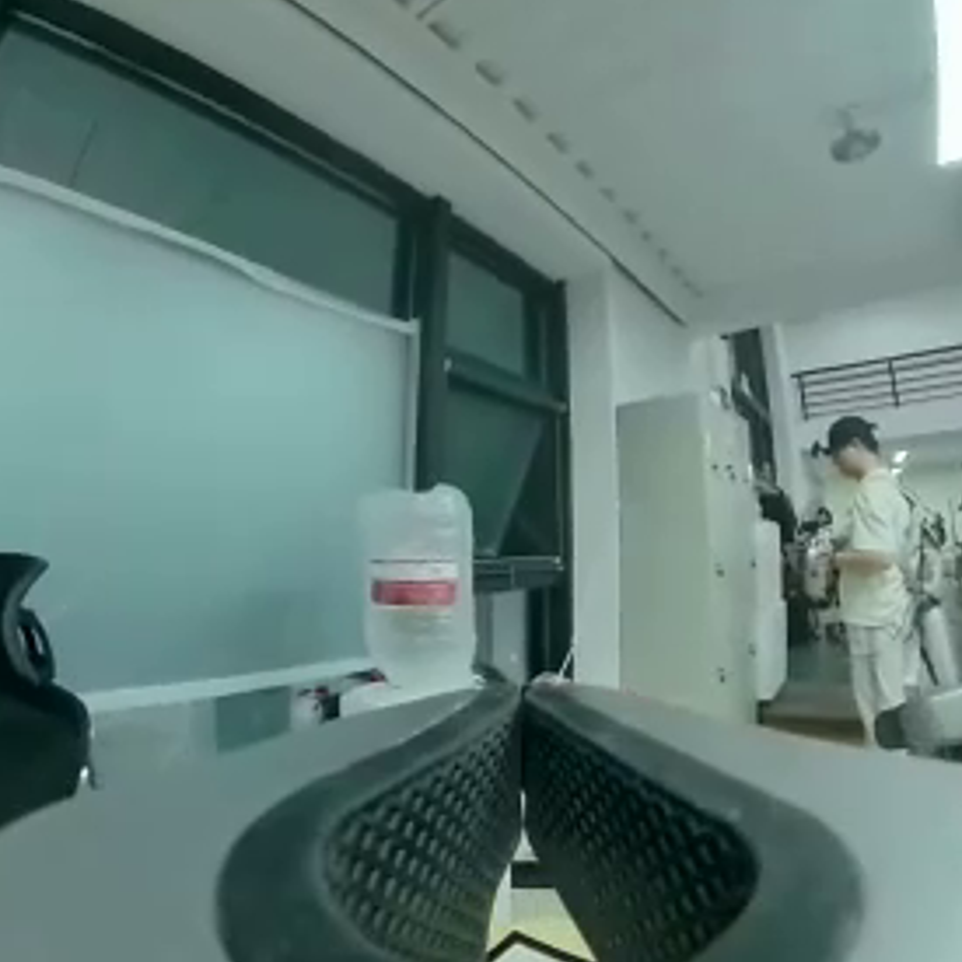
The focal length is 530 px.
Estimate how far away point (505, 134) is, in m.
1.896
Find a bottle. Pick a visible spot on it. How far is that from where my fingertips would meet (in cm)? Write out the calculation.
Where the fingertips would meet: pixel (542, 680), depth ≈ 11.0 cm
Bottle: pixel (414, 533), depth ≈ 113.8 cm
Ahead = object depth - fingertip depth = 113.8 - 11.0 = 102.8 cm
Right of the fingertips ≈ -20.8 cm
Down from the fingertips ≈ 15.8 cm
Total distance = sqrt(ahead^2 + right^2 + down^2) = sqrt(102.8^2 + (-20.8)^2 + 15.8^2) = 106.1 cm
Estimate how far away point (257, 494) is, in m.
1.416
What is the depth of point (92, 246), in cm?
109.2
